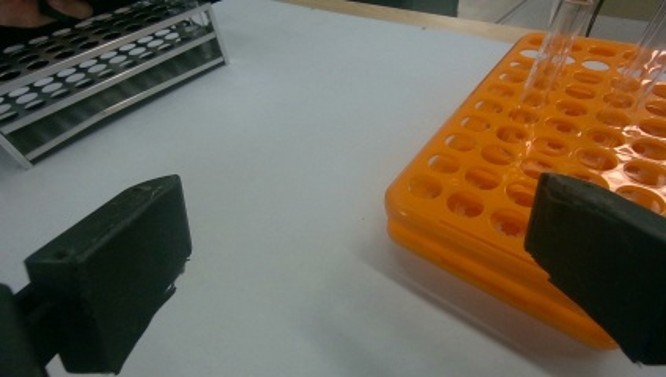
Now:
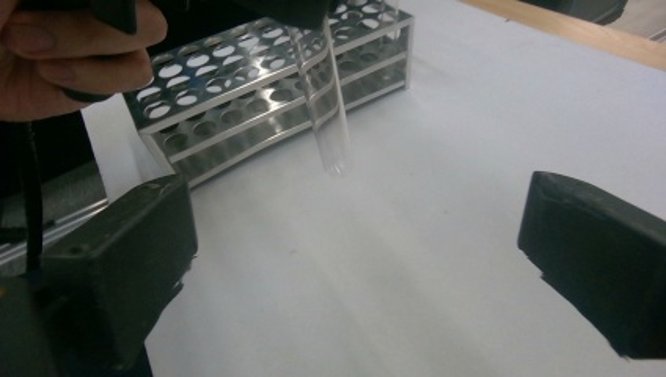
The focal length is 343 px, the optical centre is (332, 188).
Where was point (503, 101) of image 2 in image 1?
[299, 59]
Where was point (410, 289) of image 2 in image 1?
[212, 179]
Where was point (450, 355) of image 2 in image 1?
[234, 207]
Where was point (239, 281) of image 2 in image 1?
[75, 207]
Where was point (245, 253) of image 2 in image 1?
[82, 189]
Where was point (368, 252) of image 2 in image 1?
[183, 166]
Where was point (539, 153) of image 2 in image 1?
[318, 84]
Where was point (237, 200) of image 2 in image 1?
[77, 158]
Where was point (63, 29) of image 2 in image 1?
out of view
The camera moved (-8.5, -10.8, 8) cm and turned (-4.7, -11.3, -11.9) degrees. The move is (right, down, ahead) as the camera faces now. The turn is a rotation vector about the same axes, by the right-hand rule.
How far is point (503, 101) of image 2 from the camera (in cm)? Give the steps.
In image 1: (299, 59)
Lens distortion: small
With the camera's turn undone = (299, 59) rotated by (4.7, 11.3, 11.9) degrees = (398, 28)
Shift in x = 398 - 503 = -105 px
Pixels from centre = 398 - 332 = 66 px
Depth = (focal length * move right - pixels from centre * move ahead) / shift = (343 * (-8.5) - 66 * 8) / (-105) = (-2915.5 - 528) / (-105) = -3443.5 / (-105) = 32.8 cm
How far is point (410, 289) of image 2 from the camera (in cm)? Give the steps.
In image 1: (212, 179)
Lens distortion: small
With the camera's turn undone = (212, 179) rotated by (4.7, 11.3, 11.9) degrees = (290, 135)
Shift in y = 135 - 289 = -154 px
Pixels from centre = 135 - 188 = -53 px
Depth = (focal length * move down - pixels from centre * move ahead) / shift = (343 * (-10.8) - (-53) * 8) / (-154) = (-3704.4 - (-424)) / (-154) = -3280.4 / (-154) = 21.3 cm
